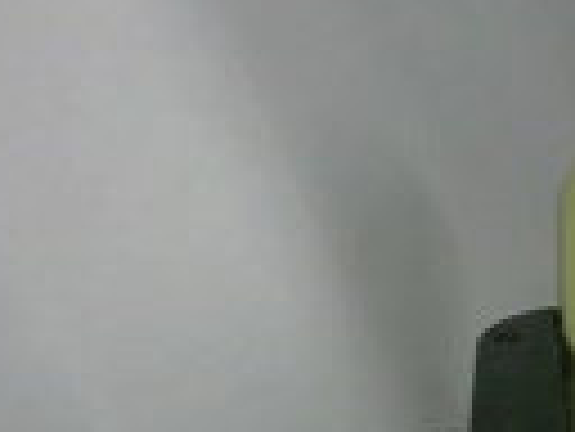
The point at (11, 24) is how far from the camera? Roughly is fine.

That's 6 inches.

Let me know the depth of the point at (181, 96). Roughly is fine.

I'd say 6 inches.

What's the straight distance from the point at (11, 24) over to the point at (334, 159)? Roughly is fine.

Estimated: 2 inches.

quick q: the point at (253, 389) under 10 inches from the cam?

Yes

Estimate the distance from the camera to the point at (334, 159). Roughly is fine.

The point at (334, 159) sits about 6 inches away.

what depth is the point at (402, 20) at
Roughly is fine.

Roughly 6 inches from the viewpoint.

